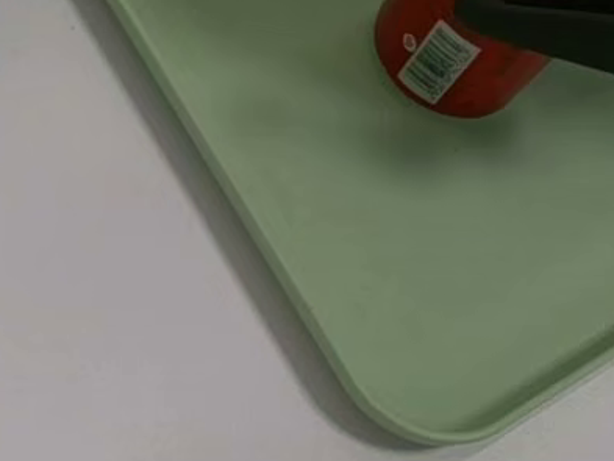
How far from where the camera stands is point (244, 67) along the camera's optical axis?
0.342m

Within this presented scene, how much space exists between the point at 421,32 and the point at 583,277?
0.099 metres

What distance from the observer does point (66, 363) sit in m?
0.281

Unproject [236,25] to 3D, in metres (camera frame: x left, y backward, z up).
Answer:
(0.025, -0.348, 0.070)

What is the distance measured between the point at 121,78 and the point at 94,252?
2.50 inches

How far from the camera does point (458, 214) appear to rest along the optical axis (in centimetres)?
34.4

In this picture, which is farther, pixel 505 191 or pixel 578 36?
pixel 505 191

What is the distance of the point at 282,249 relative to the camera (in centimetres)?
31.6

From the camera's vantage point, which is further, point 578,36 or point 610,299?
point 610,299

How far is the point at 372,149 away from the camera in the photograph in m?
0.344

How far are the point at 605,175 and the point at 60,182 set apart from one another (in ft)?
0.634

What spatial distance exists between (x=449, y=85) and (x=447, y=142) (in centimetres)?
2.2

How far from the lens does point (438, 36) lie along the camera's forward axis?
0.330m

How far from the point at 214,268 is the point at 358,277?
0.046m

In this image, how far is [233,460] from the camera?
0.284m

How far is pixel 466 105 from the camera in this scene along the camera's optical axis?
354 mm

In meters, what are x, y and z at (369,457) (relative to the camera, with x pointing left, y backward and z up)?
(-0.018, -0.299, -0.067)

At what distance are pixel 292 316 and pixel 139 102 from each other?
8.6 centimetres

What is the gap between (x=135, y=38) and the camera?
1.067ft

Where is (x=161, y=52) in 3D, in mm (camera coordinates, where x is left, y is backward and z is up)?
(49, -334, 59)
